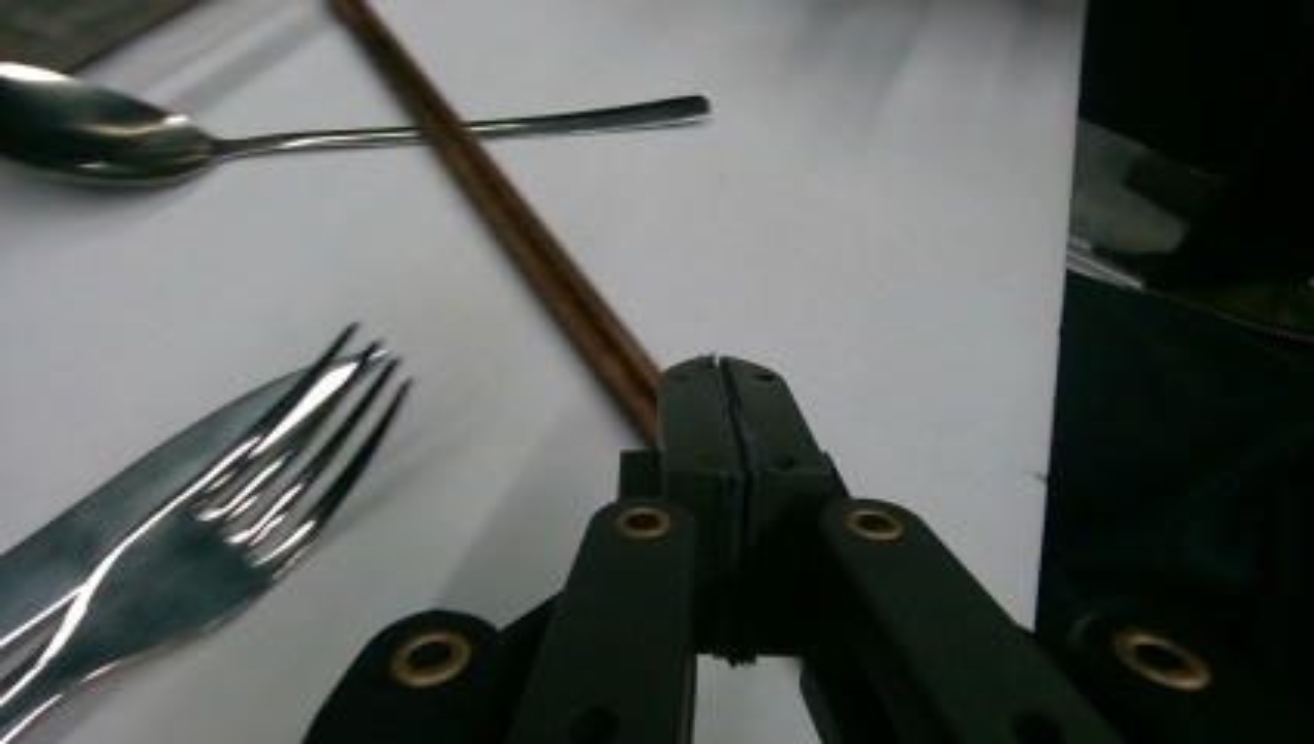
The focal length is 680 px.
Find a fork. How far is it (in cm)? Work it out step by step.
Pixel: (221, 540)
Endpoints: (159, 509), (245, 603)
Span in pixels = √((245 - 159)² + (603 - 509)²) = 127 px
Actual span ≈ 2.3 cm
Depth = focal length × actual span / span in pixels = 680 × 2.3 / 127 = 12.3 cm
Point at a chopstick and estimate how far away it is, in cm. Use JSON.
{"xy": [608, 348], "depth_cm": 15.7}
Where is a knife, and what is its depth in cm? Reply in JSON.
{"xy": [48, 565], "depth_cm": 11.2}
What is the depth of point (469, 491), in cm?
13.6
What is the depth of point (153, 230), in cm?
15.2
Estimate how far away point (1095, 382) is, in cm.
27.2
